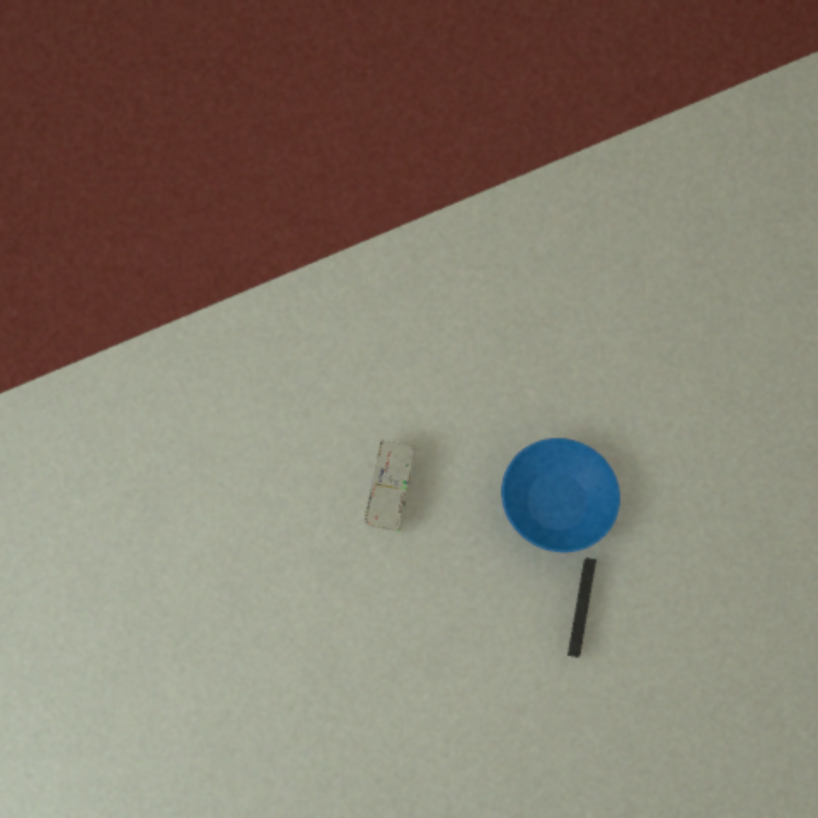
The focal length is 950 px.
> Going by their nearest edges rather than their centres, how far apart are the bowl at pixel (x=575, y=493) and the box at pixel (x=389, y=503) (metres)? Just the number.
0.087
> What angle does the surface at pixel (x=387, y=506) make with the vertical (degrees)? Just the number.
90
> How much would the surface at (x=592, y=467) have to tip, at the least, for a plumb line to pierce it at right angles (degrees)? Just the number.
46
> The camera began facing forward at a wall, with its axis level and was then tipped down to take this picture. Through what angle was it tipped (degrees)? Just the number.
69
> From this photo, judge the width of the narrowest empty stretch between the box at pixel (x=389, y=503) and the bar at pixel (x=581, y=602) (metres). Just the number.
0.175
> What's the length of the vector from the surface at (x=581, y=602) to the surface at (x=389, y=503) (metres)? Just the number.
0.199
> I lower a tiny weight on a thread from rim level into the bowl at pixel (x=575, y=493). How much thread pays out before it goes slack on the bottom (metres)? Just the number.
0.025
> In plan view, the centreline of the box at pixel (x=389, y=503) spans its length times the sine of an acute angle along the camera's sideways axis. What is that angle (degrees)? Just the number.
13
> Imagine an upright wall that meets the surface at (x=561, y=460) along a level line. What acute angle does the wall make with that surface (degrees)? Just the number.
48
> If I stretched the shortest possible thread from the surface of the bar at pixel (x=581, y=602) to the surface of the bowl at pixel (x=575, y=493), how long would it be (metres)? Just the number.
0.012
